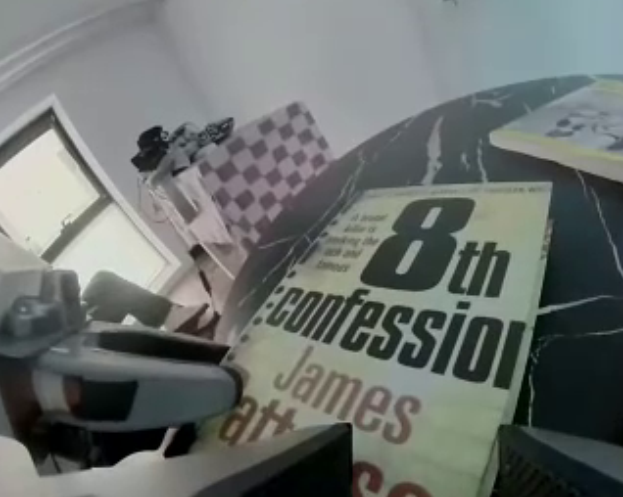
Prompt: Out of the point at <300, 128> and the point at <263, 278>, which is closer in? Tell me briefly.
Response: The point at <263, 278> is closest.

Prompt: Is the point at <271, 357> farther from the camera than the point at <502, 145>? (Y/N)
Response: N

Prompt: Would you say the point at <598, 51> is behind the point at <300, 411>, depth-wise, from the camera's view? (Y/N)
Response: Y

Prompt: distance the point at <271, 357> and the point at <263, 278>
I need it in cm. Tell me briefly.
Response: approx 16.1 cm

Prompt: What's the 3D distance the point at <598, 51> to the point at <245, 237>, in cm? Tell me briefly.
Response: I get 185.1 cm.

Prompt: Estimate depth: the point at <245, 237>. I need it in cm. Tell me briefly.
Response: 135.9 cm.

